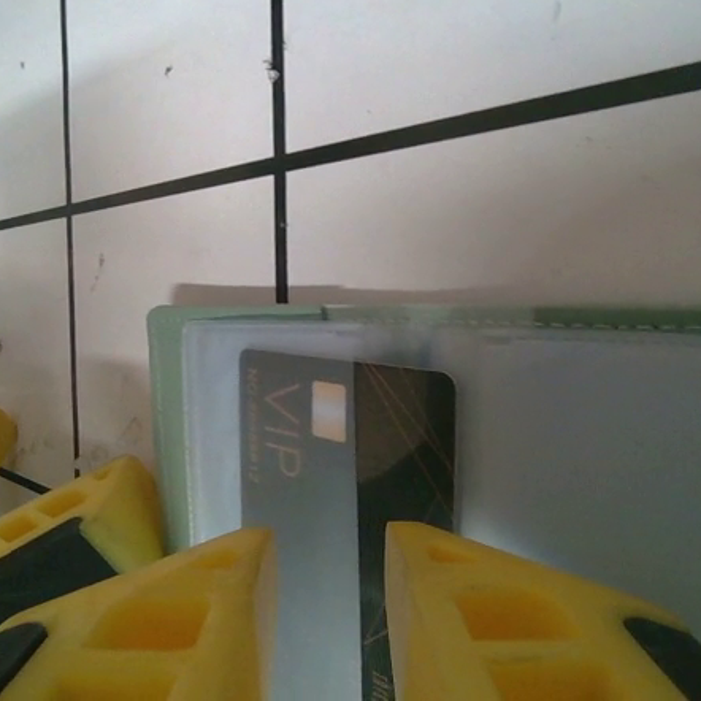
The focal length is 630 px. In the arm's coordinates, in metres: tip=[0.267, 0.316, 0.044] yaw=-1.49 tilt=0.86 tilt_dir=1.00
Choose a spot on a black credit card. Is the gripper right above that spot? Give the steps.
Black credit card: at (349, 443)
Where the gripper would land: (433, 516)
Error right in the image ≈ -0.018 m
Error up in the image ≈ 0.012 m
Image right, in the arm's axes = (cos(yaw), sin(yaw)) = (cos(-1.49), sin(-1.49)) = (0.081, -0.997)
Image up, in the arm's axes = (-sin(yaw), cos(yaw)) = (0.997, 0.081)
Move = error right × image right + error up × image up = -0.018 × (0.081, -0.997) + 0.012 × (0.997, 0.081) = (0.011, 0.019) m
New position = tip + move = (0.267, 0.316) + (0.011, 0.019) = (0.278, 0.335) m
Distance to move = √(0.011² + 0.019²) = 0.022 m
Lined up (within 0.02 m)? 0.022 ≥ 0.02, so no
